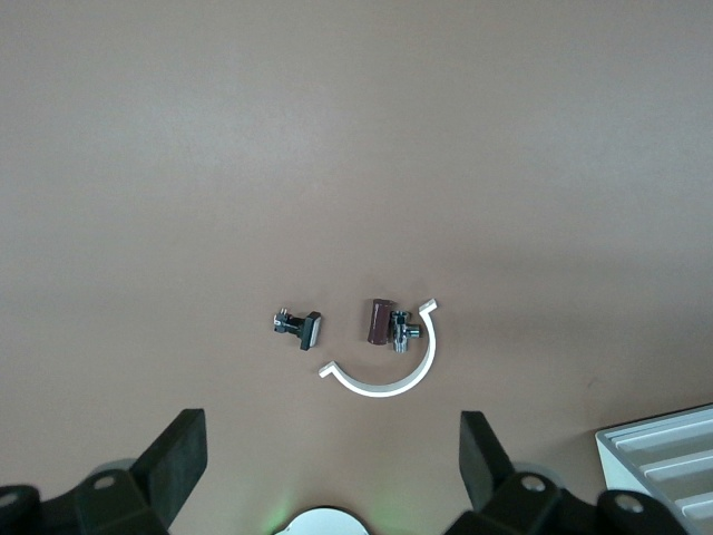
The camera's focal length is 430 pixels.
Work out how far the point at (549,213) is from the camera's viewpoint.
59.2 centimeters
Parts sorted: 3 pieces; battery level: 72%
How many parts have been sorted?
3 pieces have been sorted.
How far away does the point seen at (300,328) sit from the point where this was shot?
61.7 centimeters
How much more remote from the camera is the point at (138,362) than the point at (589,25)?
11.2 centimeters
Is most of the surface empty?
Yes, most of the surface is bare.
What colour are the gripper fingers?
The gripper fingers are black.
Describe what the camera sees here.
A few small items lie on a plain beige-grey surface, including a curved strip and two little parts with shiny metallic ends. Two gripper fingers reach in from the bottom corners. Part of a ridged tray or box shows at the lower right.
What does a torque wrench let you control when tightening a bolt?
How much turning force is applied
